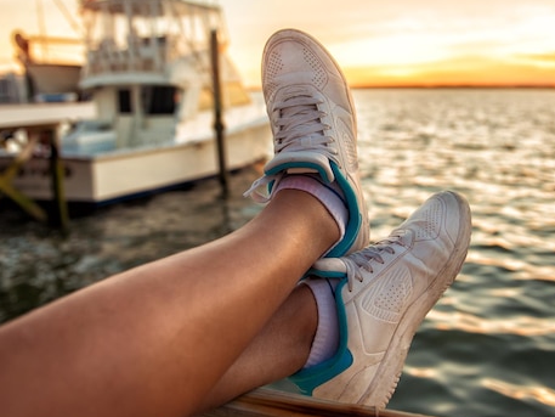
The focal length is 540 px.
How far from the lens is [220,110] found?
11396 millimetres

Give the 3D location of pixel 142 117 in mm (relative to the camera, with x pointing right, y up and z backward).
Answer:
(-3054, 2064, -12130)

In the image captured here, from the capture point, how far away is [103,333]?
2.53 ft

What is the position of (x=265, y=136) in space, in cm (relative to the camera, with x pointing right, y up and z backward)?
(-33, 194, -1461)

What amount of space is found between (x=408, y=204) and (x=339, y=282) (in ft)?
25.0

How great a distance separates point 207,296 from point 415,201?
855 cm

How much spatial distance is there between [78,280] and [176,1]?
8000mm

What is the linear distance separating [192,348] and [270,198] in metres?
0.69

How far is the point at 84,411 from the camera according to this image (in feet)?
2.36

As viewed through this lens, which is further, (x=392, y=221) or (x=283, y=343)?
(x=392, y=221)

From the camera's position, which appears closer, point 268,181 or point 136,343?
point 136,343

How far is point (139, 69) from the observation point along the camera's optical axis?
39.1ft

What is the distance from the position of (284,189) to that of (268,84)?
757 mm

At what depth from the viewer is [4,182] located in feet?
27.9

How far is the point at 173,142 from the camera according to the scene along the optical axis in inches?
429

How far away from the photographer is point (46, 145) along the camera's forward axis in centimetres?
1004

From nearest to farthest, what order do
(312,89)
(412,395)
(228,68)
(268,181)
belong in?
(268,181)
(312,89)
(412,395)
(228,68)

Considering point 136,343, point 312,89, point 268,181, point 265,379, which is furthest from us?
point 312,89

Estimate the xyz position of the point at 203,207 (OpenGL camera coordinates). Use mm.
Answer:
(-1353, 23, -9820)

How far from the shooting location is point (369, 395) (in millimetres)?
1456

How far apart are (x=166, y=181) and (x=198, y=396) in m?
10.1

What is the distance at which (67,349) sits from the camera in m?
0.74

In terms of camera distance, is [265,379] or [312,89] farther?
[312,89]
